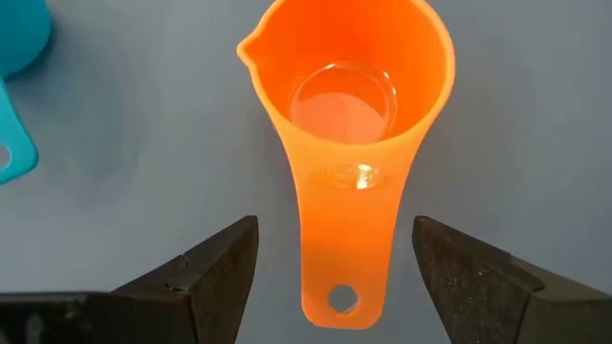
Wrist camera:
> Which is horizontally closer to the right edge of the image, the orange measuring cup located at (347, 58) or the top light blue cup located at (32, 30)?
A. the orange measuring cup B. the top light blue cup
A
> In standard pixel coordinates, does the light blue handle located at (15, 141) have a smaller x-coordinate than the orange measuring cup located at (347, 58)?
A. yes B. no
A
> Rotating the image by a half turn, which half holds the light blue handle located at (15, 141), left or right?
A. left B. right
B
